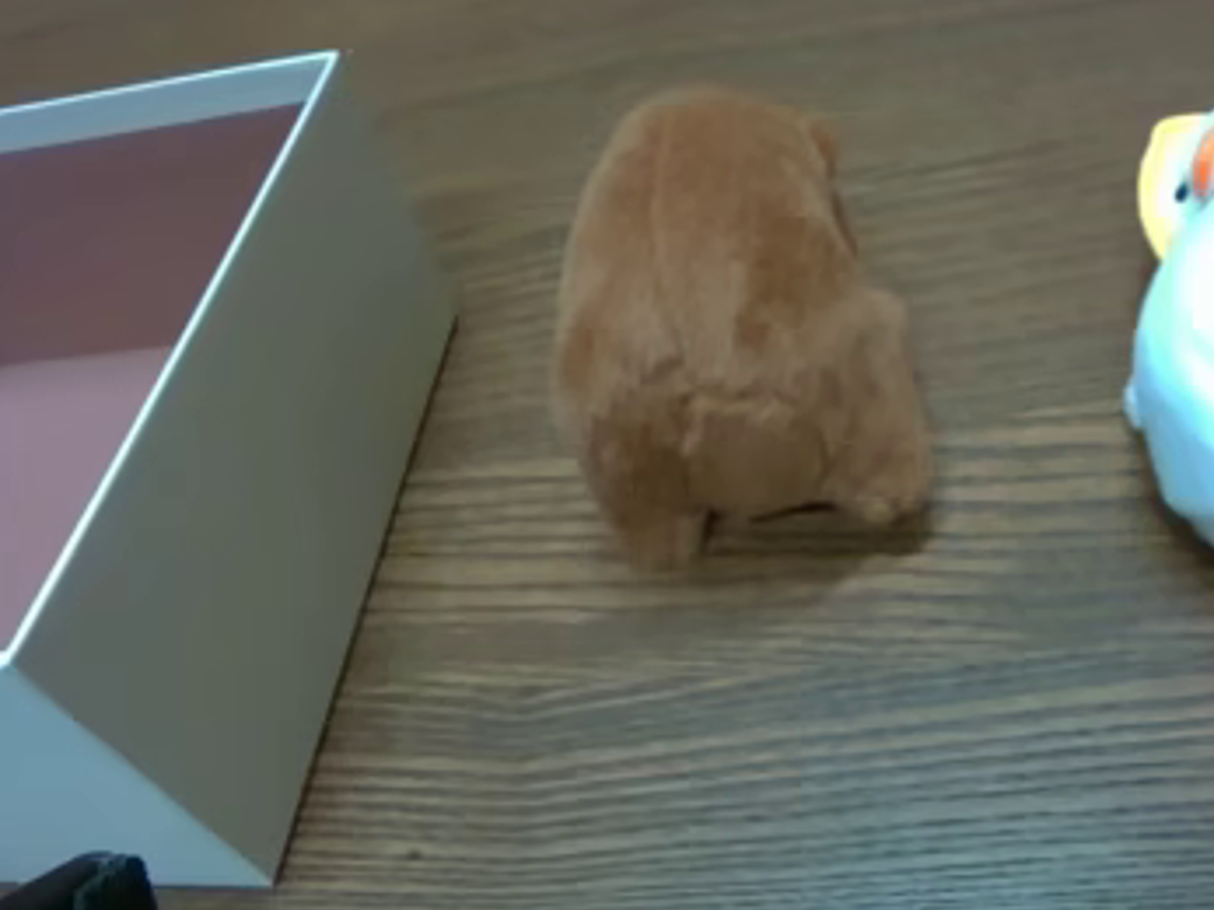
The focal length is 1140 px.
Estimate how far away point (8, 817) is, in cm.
22.9
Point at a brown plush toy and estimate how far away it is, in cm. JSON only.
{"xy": [739, 404], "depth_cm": 23.3}
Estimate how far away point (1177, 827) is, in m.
0.215
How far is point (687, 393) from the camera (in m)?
0.233
